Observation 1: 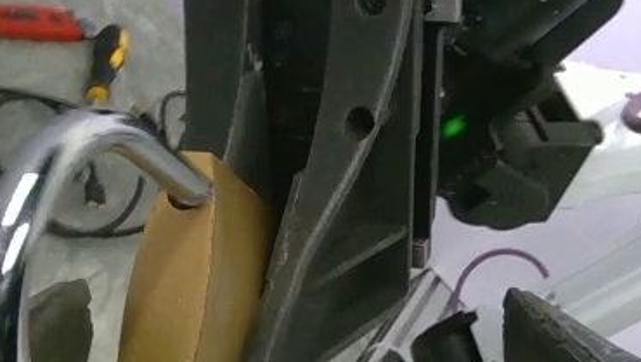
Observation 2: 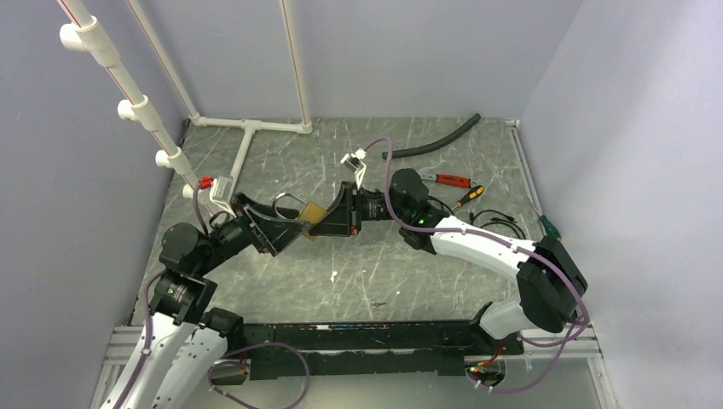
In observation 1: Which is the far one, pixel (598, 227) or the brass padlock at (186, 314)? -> Between pixel (598, 227) and the brass padlock at (186, 314), the greater distance from the camera belongs to pixel (598, 227).
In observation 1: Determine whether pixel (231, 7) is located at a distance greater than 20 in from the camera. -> no
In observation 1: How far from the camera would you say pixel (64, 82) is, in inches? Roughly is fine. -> By my estimate, pixel (64, 82) is 26 in from the camera.
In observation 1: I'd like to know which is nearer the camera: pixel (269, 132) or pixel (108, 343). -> Of pixel (269, 132) and pixel (108, 343), the shallower in depth is pixel (269, 132).
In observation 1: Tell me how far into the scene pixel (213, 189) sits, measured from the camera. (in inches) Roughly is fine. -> Looking through the camera, pixel (213, 189) is about 6 in away.
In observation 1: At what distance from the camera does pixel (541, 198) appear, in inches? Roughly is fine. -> The range from the camera to pixel (541, 198) is 14 in.
